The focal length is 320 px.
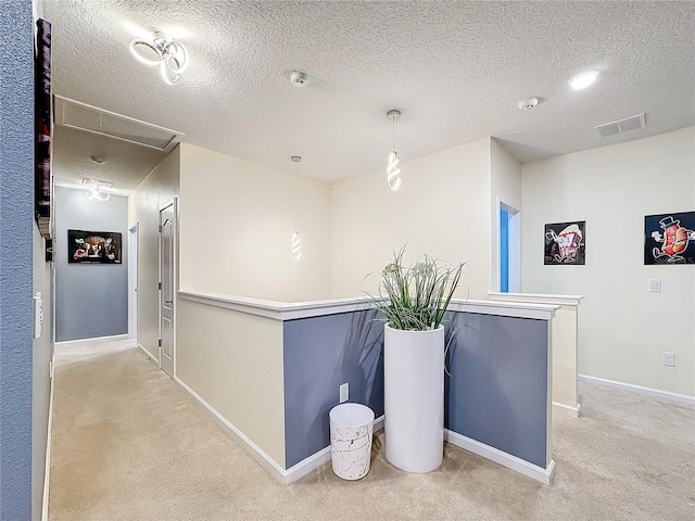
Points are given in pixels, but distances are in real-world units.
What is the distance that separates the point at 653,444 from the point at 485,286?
1.60 m

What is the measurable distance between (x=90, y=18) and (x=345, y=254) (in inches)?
137

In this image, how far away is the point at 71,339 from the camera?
5.09 meters

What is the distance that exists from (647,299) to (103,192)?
7450mm

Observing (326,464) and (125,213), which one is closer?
(326,464)

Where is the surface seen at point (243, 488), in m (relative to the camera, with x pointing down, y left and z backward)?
(1.33, 0.60, -1.84)

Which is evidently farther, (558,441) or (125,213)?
(125,213)

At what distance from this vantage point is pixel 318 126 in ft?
9.49

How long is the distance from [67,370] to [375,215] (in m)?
4.27

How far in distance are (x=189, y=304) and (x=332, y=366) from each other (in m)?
1.78

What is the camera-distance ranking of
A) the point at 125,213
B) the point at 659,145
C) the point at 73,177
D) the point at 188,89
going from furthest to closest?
the point at 125,213
the point at 73,177
the point at 659,145
the point at 188,89

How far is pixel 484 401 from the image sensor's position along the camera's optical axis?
211 centimetres

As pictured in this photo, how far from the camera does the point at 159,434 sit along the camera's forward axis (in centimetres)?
243

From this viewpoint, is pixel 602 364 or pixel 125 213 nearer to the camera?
pixel 602 364

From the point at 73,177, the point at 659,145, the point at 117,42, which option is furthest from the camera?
the point at 73,177

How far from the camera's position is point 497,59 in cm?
196

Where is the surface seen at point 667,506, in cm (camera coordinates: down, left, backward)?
(132, -172, -170)

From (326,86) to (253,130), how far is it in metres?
1.03

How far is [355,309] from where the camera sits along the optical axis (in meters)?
2.23

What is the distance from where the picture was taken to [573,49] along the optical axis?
1867mm

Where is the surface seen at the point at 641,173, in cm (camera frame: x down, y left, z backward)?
(-89, -298, -321)

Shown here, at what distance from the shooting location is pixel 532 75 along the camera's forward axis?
6.97 feet

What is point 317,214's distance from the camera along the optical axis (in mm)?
4668
